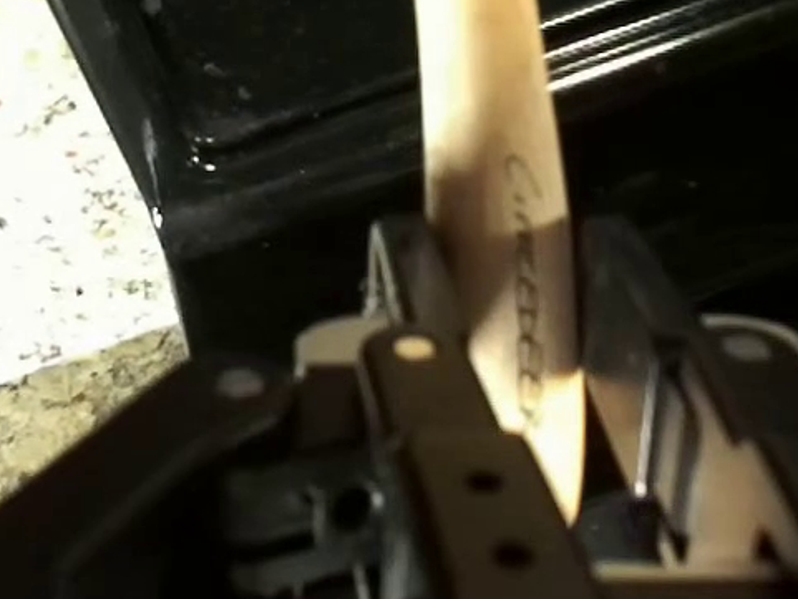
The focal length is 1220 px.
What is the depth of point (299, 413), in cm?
11.8
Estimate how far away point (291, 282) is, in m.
0.362
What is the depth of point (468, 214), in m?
0.160
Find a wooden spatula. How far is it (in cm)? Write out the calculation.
Position in the image: (493, 153)
Edge pixels: (419, 57), (541, 40)
Apparent size = sqrt((541 - 419)**2 + (57 - 40)**2) = 123 px
True size ~ 1.6 cm
Depth = focal length * true size / apparent size = 1220 * 1.6 / 123 = 15.9 cm
